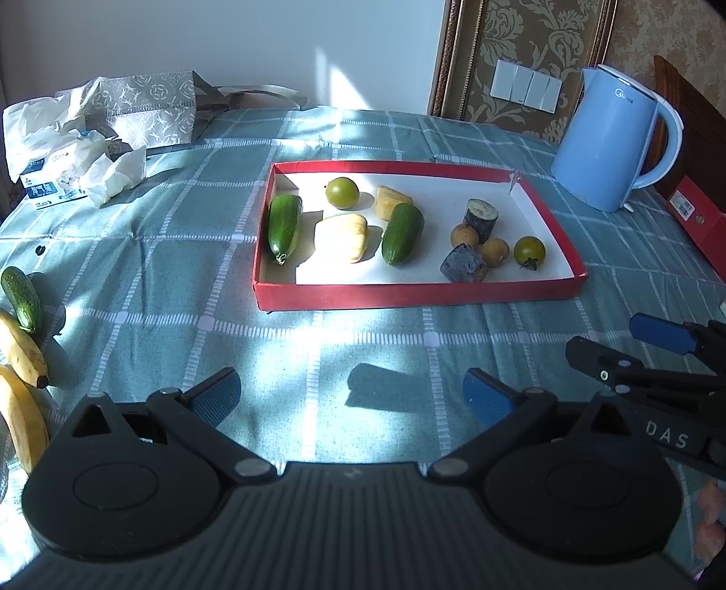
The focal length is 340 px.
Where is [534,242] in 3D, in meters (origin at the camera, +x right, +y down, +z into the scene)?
(0.184, -0.047, 0.305)

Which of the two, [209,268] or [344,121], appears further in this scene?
[344,121]

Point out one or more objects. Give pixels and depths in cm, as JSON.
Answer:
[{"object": "red tray", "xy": [408, 297], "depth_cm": 26.9}, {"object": "woven checked tablecloth", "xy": [135, 253], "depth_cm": 29.7}, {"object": "cucumbers", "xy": [285, 223], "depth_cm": 29.2}]

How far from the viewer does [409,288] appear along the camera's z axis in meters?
0.259

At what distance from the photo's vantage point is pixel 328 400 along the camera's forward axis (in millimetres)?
226

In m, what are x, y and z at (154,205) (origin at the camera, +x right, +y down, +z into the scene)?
(-0.240, -0.100, 0.352)

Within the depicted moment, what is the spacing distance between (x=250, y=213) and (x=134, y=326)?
0.172 meters

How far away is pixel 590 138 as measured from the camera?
402 millimetres

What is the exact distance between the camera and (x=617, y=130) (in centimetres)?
35.9

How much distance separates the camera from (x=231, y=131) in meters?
0.483

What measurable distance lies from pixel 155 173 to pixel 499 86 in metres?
0.678

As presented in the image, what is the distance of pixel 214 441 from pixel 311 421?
15.6 centimetres

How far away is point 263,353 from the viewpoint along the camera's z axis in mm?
244

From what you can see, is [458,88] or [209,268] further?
[458,88]

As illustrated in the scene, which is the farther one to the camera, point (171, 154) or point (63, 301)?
point (171, 154)

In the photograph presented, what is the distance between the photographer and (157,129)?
42.0 centimetres

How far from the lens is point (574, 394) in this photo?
234 millimetres

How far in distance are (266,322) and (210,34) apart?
0.704 meters
